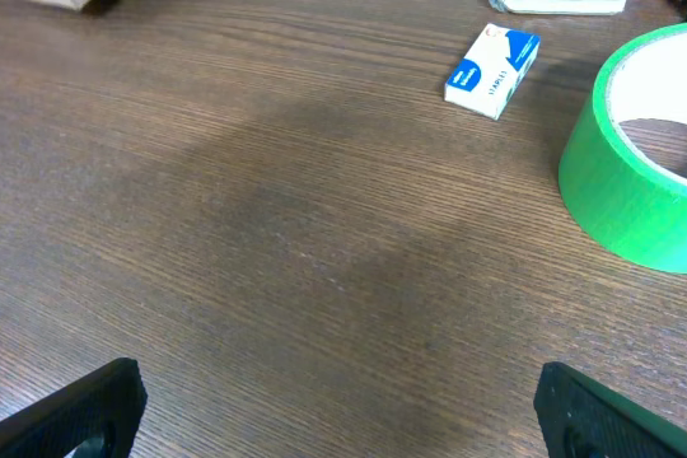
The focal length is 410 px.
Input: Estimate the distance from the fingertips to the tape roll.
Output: around 13.7 cm
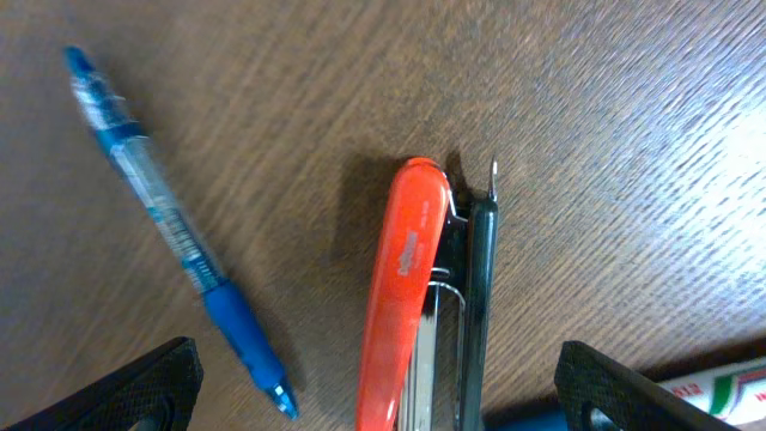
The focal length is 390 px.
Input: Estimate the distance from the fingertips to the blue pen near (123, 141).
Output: around 10.5 cm
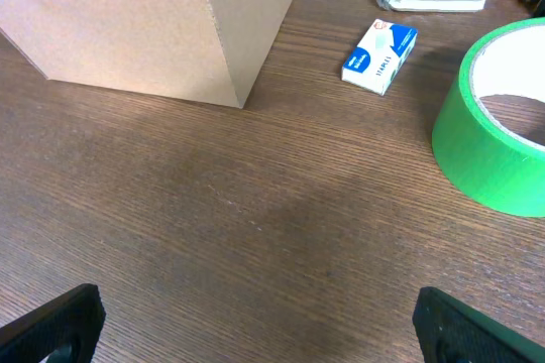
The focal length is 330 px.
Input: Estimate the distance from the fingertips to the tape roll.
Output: around 13.7 cm
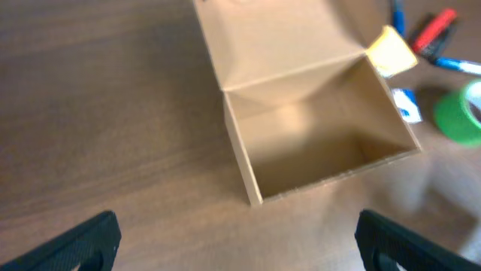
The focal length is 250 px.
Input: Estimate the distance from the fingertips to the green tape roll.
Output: around 41.8 cm
